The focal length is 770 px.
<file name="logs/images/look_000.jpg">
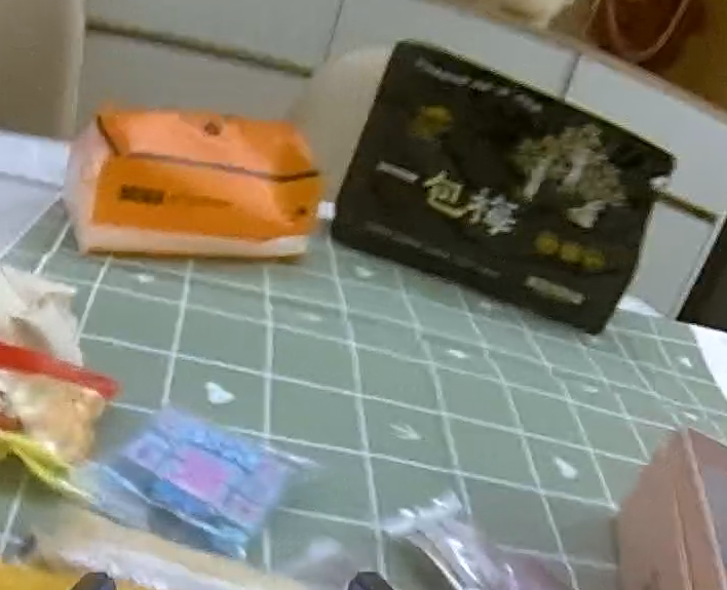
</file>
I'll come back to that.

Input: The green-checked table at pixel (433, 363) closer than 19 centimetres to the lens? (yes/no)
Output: No
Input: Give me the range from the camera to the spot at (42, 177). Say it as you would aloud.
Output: Fifty-four centimetres
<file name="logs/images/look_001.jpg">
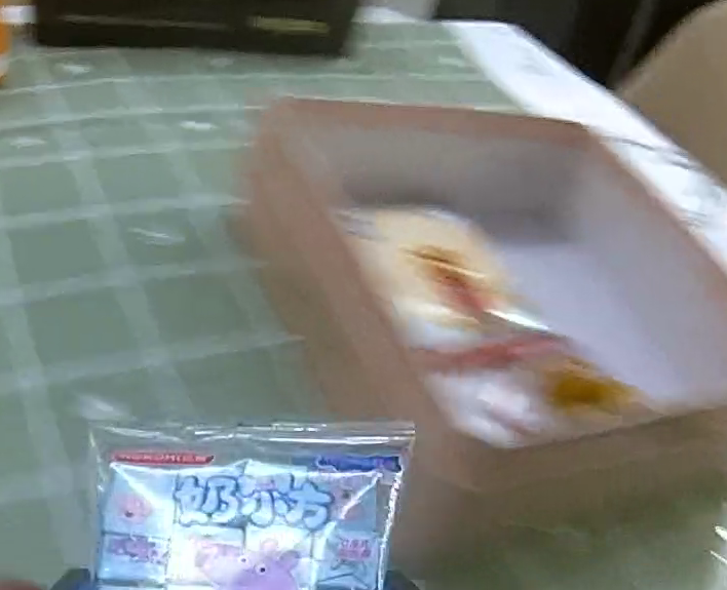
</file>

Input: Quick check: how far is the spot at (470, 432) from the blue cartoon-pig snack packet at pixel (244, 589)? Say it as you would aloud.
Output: Ten centimetres
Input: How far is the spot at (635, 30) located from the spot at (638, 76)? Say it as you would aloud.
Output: One hundred twenty-four centimetres
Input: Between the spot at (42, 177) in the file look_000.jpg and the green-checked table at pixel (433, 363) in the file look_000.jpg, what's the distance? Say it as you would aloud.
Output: Thirty-two centimetres
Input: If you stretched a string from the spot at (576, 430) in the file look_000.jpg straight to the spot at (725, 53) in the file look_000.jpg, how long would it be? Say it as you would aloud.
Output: One hundred thirty-four centimetres
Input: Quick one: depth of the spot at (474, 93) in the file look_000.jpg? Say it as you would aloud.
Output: Fifty-five centimetres
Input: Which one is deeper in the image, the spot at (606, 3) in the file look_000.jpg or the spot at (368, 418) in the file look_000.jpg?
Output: The spot at (606, 3) in the file look_000.jpg
